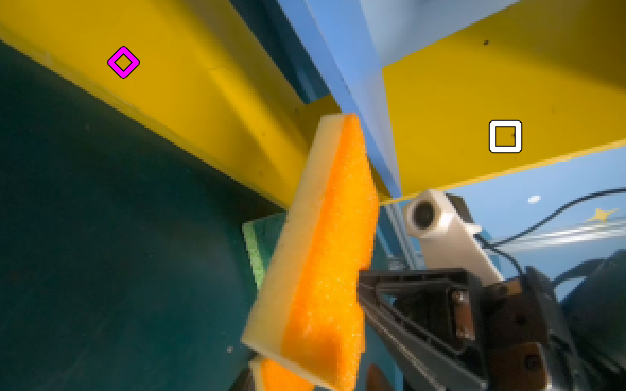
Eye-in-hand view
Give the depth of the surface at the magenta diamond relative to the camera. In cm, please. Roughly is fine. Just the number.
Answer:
19
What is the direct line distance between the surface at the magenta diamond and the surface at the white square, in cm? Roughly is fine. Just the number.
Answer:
36
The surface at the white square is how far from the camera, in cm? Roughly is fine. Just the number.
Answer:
30
